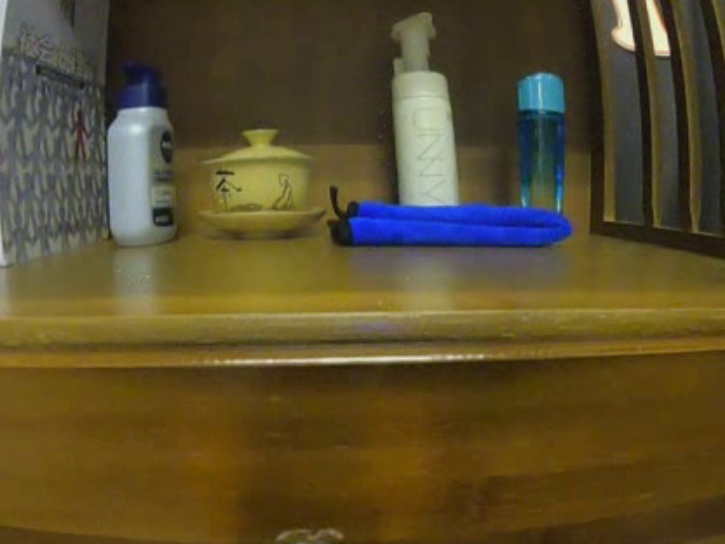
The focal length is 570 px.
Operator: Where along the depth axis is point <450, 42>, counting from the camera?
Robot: about 472mm
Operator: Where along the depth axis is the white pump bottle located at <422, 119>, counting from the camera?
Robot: about 397mm
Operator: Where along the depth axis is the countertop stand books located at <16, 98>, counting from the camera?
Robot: about 270mm
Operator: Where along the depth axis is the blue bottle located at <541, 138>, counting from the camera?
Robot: about 392mm
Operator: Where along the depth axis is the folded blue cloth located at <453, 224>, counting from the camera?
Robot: about 323mm
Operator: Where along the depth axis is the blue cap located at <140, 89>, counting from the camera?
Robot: about 339mm
